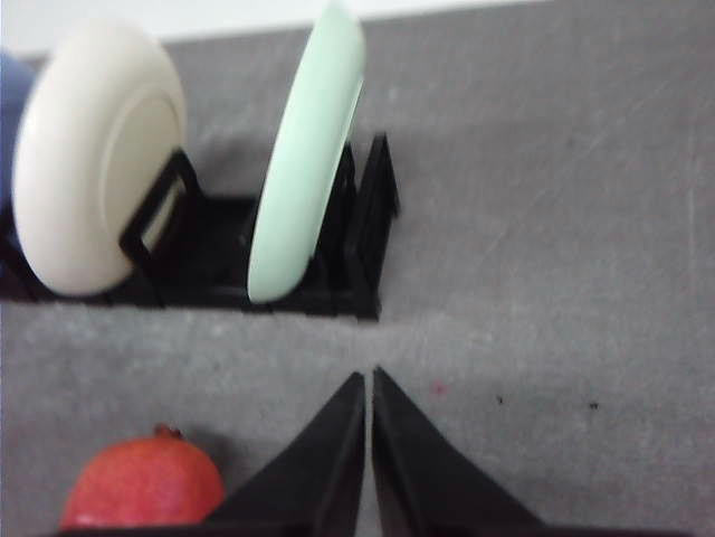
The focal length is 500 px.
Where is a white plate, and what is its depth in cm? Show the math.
Pixel: (103, 125)
Edges: (40, 279), (142, 33)
Size in pixels = √((142 − 40)² + (279 − 33)²) = 266 px
Actual size ≈ 17.2 cm
Depth = focal length × actual size / size in pixels = 500 × 17.2 / 266 = 32.3 cm
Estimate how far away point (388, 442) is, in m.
0.09
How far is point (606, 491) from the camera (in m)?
0.27
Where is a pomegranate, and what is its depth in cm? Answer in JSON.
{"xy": [158, 480], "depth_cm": 24.5}
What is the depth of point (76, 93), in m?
0.29
